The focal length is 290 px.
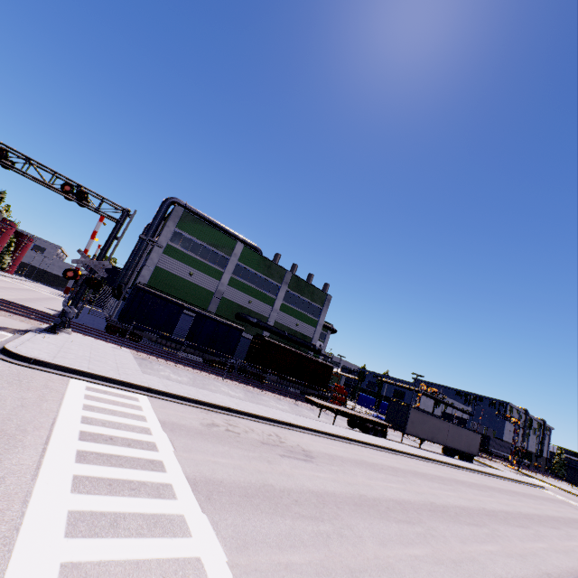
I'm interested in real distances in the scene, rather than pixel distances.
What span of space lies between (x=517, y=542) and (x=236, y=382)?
20566 mm

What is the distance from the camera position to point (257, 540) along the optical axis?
5.40 metres

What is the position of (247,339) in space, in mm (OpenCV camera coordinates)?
(-5252, 6406, 36938)

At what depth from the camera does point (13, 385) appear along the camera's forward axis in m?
8.27

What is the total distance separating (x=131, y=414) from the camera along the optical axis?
9.44 metres

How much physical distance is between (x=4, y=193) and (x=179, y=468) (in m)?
84.7

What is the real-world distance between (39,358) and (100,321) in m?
31.2

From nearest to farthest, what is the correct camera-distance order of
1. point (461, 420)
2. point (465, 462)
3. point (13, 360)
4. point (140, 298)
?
1. point (13, 360)
2. point (140, 298)
3. point (465, 462)
4. point (461, 420)

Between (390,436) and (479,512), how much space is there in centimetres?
2126

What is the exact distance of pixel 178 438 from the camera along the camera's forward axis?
8867 millimetres

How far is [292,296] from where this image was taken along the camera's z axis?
40.5m

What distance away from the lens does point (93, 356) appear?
14.7 metres

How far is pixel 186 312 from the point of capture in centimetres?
3250

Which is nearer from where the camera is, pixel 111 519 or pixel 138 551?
pixel 138 551

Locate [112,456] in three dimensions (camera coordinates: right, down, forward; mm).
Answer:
(-3928, 3727, 6430)

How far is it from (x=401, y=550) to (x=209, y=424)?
740 cm

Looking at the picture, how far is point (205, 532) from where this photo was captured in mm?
5082

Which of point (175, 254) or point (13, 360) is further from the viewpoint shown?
point (175, 254)

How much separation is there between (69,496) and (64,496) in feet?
0.21

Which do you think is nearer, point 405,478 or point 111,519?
point 111,519

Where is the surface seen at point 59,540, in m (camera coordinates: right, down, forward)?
(-3.06, 3.35, 3.85)

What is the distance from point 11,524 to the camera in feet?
12.6

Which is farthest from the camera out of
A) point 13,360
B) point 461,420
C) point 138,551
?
point 461,420
